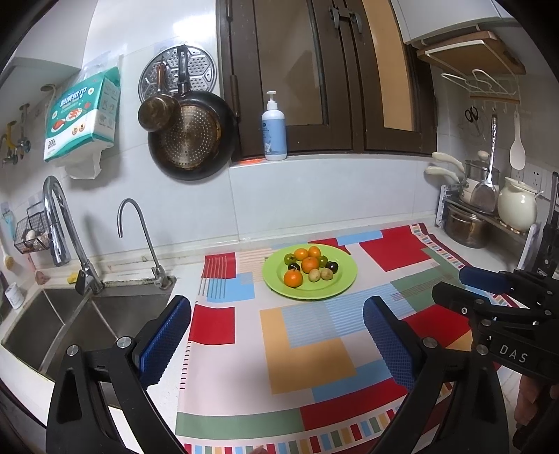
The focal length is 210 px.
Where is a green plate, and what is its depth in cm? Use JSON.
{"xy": [274, 268], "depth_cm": 50.7}
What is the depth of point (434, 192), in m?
0.622
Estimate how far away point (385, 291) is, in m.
0.409
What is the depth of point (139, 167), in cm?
46.4
